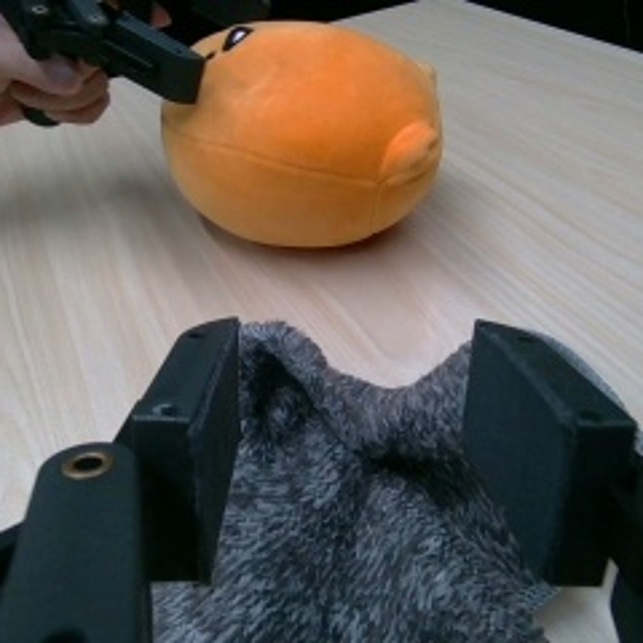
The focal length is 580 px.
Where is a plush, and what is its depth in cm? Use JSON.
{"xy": [306, 135], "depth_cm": 25.6}
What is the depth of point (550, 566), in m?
0.074
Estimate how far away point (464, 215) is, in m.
0.329
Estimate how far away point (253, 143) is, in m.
0.261
